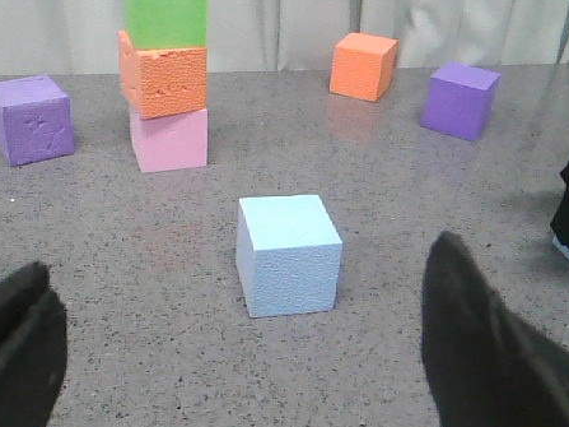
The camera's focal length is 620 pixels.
After the pink cube located at 168,143 and the orange cube located at 363,55 trade places, the pink cube located at 168,143 ends up on which side of where it started in the image, left or right?
=> Right
If the image's left-right axis were kept as is, which side of the orange cube located at 363,55 would the pink cube located at 168,143 be on: right or left?
=> Left
Cropping in from just one edge, from which edge, bottom or top, would the pink cube located at 168,143 survive longer than the orange cube located at 363,55?
=> Top
